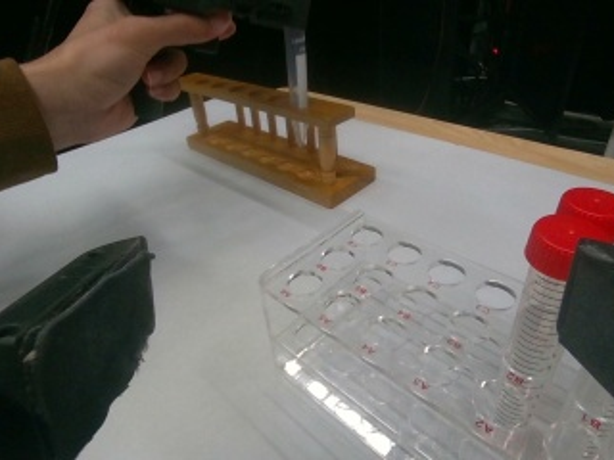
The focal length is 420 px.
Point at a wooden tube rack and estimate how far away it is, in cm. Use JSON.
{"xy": [306, 167], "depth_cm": 42.1}
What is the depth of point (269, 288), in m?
0.198
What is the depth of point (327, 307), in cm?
18.6
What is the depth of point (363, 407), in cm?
22.1
